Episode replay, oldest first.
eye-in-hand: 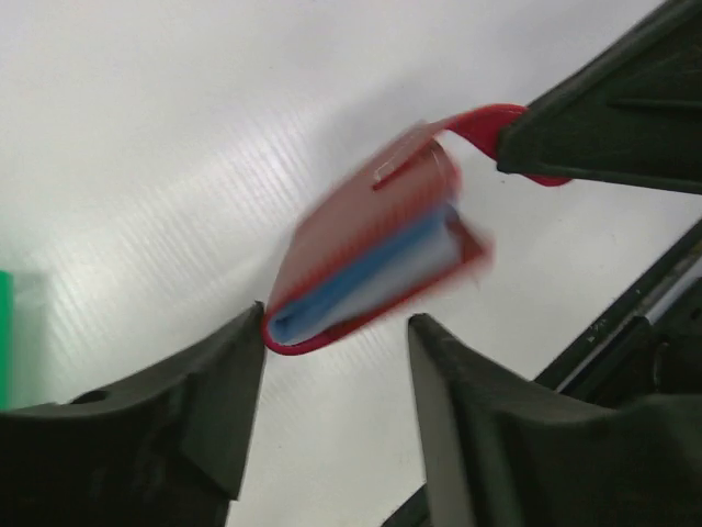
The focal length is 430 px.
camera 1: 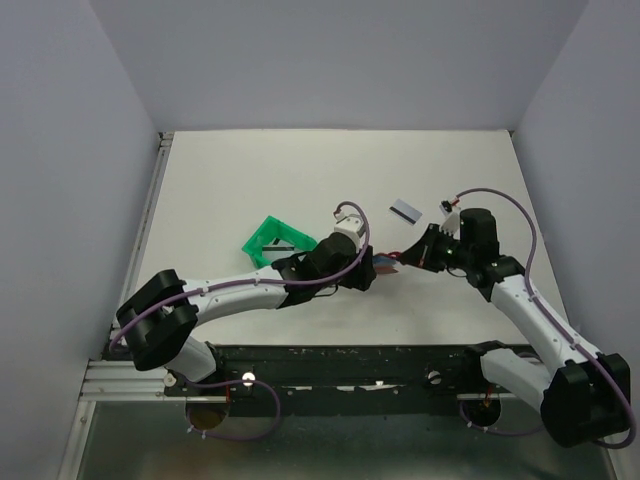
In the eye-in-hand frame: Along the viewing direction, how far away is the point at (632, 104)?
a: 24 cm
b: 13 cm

b

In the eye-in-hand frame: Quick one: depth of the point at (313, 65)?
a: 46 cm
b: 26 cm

b

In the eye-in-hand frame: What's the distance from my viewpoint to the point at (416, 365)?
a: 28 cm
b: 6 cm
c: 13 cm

c

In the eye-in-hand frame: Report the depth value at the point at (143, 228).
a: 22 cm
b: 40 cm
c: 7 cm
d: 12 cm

a

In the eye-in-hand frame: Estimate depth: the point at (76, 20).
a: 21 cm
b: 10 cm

a

